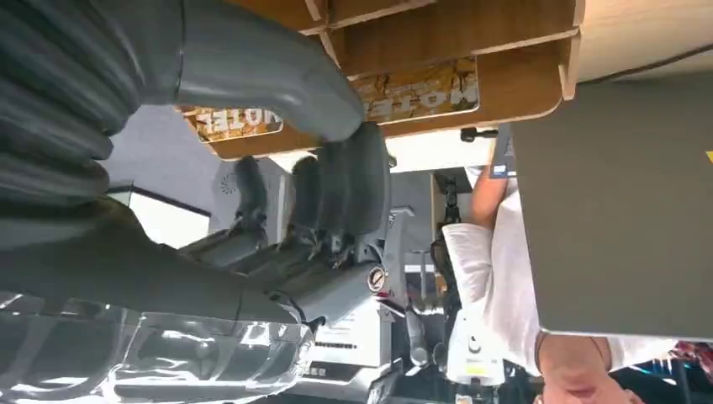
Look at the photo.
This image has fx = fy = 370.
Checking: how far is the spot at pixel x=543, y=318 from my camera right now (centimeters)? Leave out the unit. 24.9
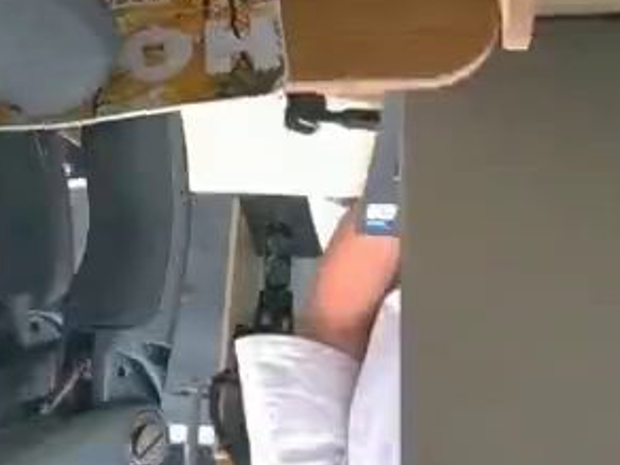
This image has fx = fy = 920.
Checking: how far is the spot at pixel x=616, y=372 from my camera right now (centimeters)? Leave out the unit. 29.0
